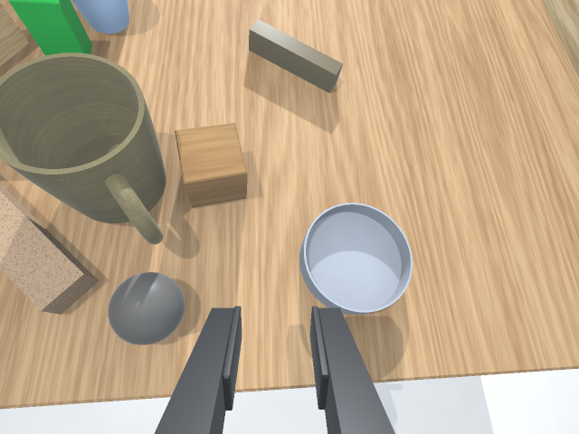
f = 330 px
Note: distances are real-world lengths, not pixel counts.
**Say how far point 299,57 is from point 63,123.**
19.4 cm

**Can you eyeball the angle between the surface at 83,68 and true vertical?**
1 degree

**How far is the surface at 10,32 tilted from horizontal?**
90 degrees

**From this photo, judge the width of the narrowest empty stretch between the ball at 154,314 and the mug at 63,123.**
1.7 cm

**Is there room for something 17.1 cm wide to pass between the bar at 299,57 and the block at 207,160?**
no

